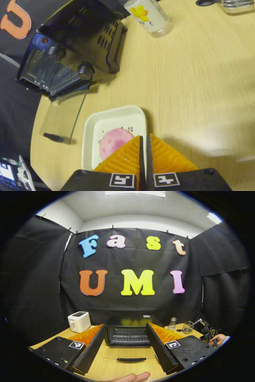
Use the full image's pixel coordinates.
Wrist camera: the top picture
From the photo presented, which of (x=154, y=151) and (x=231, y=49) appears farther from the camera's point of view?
(x=231, y=49)

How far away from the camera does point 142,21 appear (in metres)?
0.227

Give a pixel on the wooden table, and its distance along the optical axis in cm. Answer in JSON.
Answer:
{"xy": [230, 89], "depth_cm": 13.0}

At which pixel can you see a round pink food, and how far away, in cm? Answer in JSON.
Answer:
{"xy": [114, 142], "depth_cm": 21.5}

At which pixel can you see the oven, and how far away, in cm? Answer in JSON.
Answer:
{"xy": [82, 35], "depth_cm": 24.0}

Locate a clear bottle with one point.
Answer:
(141, 5)

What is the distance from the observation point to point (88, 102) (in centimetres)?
33.5

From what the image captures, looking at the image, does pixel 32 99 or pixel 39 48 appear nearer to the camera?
pixel 39 48

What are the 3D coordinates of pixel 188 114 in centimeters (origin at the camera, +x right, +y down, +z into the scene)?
(7.7, 2.9, 15.8)

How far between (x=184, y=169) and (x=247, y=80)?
0.139 metres

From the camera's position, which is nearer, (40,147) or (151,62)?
(151,62)

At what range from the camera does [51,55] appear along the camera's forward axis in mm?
210

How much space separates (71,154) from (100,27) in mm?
364

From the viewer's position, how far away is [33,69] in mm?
379

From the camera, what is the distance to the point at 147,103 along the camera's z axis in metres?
0.210

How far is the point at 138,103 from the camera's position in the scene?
22.3cm

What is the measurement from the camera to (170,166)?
0.087 m

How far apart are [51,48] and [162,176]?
0.258 metres

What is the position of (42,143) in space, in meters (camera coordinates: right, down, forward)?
(-0.394, 0.253, 0.490)

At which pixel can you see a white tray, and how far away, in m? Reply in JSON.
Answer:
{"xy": [112, 123], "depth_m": 0.241}

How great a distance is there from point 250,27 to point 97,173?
29.0cm

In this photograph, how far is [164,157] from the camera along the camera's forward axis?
0.333ft
